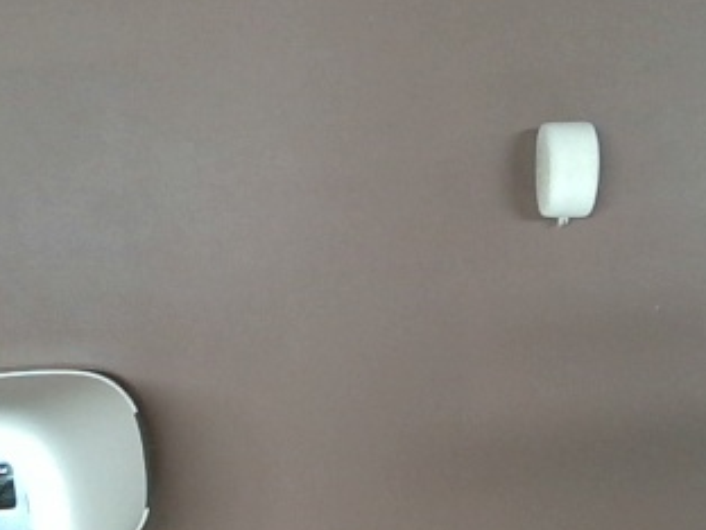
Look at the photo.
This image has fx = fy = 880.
[request] What's the distance to the spot at pixel 657,472 from the camera position in mm?
[reply] 617 mm
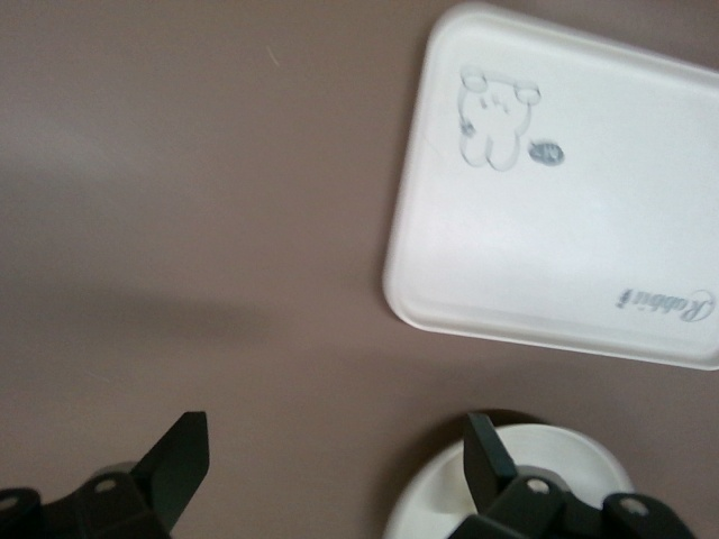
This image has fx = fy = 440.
[request] What's the distance to the spot at pixel 191,91 from the camera position in mm?
[reply] 284 mm
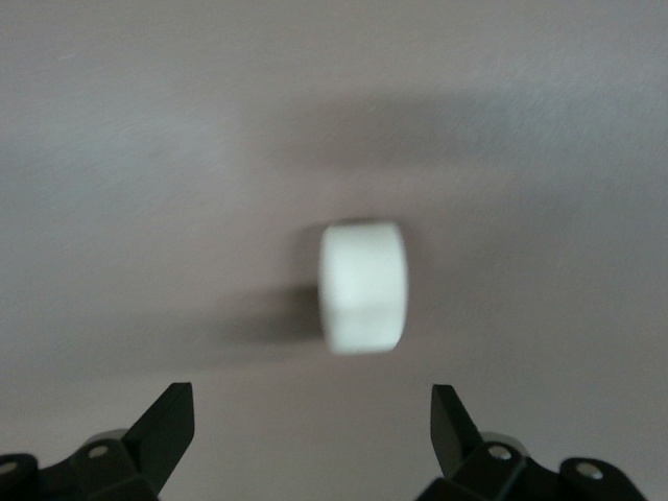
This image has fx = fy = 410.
[request] What's the distance to the spot at pixel 173,402 from the camera position in mm?
[reply] 134 mm
